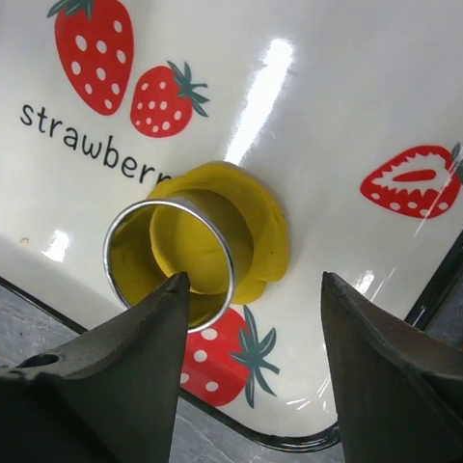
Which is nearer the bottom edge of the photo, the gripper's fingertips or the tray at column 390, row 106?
The gripper's fingertips.

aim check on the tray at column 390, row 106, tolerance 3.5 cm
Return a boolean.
False

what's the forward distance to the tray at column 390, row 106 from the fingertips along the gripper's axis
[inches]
Approximately 2.5 in.

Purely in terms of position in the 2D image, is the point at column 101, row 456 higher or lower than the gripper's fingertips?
Lower.

